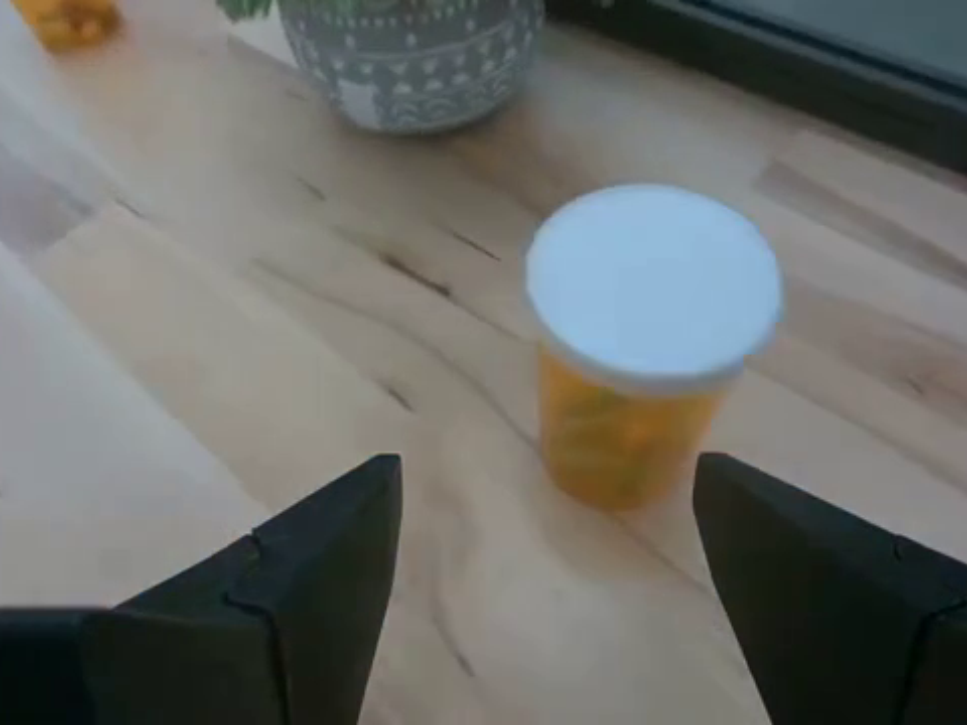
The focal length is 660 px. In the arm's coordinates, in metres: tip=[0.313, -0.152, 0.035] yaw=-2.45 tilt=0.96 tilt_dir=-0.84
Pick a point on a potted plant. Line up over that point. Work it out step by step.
Potted plant: pixel (416, 63)
Spot straight below the gripper: (546, 575)
Gap right in the picture: about -0.035 m
Gap up in the picture: about 0.150 m
Picture right, in the arm's axes = (cos(yaw), sin(yaw)) = (cos(-2.45), sin(-2.45)) = (-0.770, -0.638)
Picture up, in the arm's axes = (-sin(yaw), cos(yaw)) = (0.638, -0.770)
Move = gap right * picture right + gap up * picture up = -0.035 * (-0.770, -0.638) + 0.150 * (0.638, -0.770) = (0.123, -0.093) m
Target = tip + move = (0.313, -0.152) + (0.123, -0.093) = (0.436, -0.245) m
Length of the move = sqrt(0.123^2 + (-0.093)^2) = 0.154 m
Lined up before moving (within 0.02 m)? 0.154 >= 0.02, so no
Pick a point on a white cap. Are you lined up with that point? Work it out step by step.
White cap: pixel (653, 278)
Spot straight below the gripper: (546, 575)
Gap right in the picture: about 0.018 m
Gap up in the picture: about 0.032 m
Picture right, in the arm's axes = (cos(yaw), sin(yaw)) = (cos(-2.45), sin(-2.45)) = (-0.770, -0.638)
Picture up, in the arm's axes = (-sin(yaw), cos(yaw)) = (0.638, -0.770)
Move = gap right * picture right + gap up * picture up = 0.018 * (-0.770, -0.638) + 0.032 * (0.638, -0.770) = (0.007, -0.036) m
Target = tip + move = (0.313, -0.152) + (0.007, -0.036) = (0.320, -0.188) m
Length of the move = sqrt(0.007^2 + (-0.036)^2) = 0.037 m
Lined up (within 0.02 m)? 0.037 >= 0.02, so no
